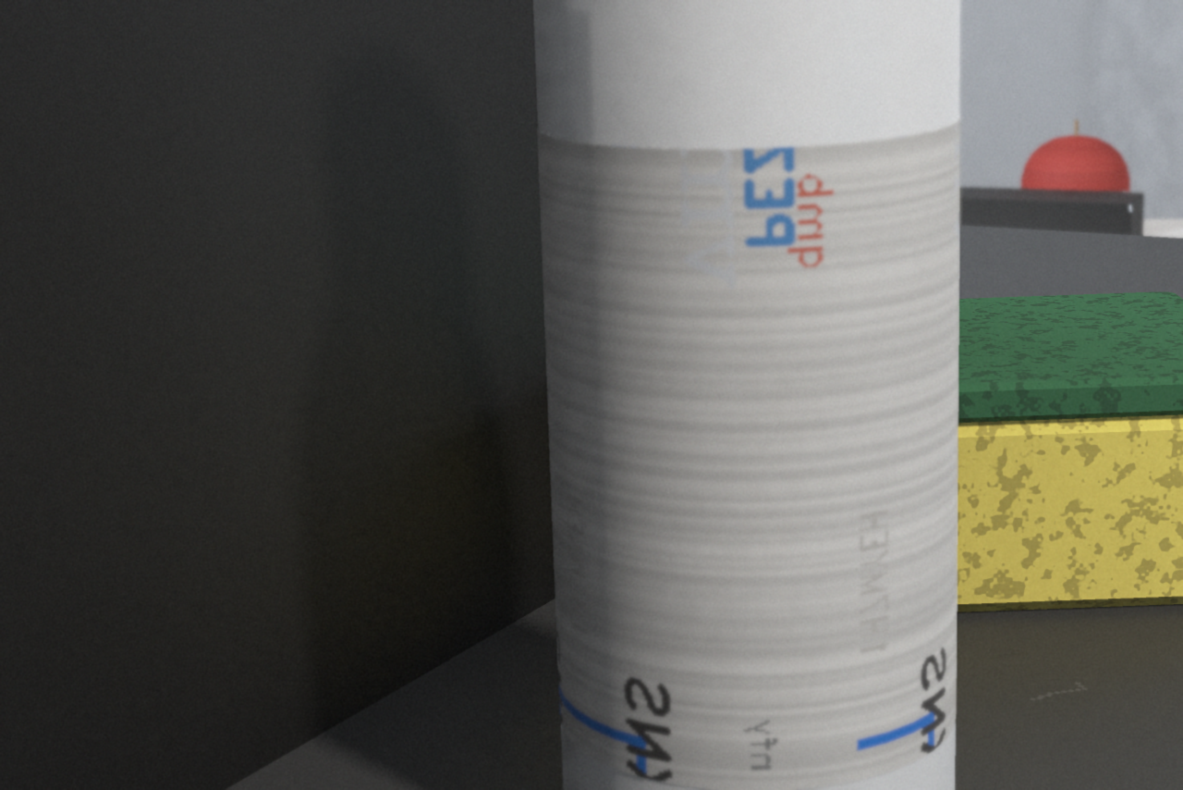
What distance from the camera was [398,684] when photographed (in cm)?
32.2

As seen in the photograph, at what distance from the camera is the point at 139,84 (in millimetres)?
263

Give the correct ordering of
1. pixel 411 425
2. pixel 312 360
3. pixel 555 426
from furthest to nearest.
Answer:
pixel 411 425 > pixel 312 360 > pixel 555 426

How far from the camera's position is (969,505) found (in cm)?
34.0

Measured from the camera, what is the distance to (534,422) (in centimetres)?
34.8

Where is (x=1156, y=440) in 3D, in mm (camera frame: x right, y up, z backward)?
(85, -7, -338)

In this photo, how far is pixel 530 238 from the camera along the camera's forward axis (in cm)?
34.2

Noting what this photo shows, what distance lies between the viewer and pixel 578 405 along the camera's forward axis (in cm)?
24.9

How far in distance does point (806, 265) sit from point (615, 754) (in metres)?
0.061

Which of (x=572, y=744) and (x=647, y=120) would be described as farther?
(x=572, y=744)

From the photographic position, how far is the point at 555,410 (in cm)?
25.5

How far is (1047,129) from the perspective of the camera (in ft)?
12.642

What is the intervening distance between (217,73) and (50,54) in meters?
0.029

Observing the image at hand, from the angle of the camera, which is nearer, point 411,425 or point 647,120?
point 647,120

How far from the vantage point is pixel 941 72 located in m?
0.240

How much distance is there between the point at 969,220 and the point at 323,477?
109.0 cm

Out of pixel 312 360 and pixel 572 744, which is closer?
pixel 572 744

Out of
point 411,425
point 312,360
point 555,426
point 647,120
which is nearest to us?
point 647,120

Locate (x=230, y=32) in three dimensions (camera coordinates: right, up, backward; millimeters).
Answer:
(-44, 44, -277)

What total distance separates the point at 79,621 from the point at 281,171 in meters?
0.064

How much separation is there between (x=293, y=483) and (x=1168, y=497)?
13.4 cm

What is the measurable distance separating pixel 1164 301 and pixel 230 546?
0.595 feet

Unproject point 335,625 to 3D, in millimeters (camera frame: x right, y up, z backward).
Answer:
(-35, -32, -308)
